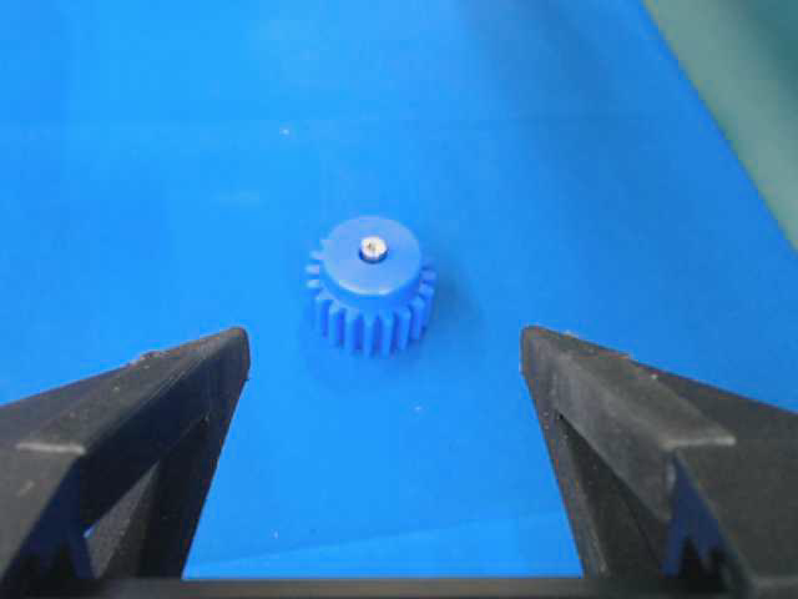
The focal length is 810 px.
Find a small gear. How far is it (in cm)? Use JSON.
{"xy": [369, 275], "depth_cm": 37.8}
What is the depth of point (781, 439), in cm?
9.4
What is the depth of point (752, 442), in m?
0.093
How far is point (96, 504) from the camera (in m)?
0.094
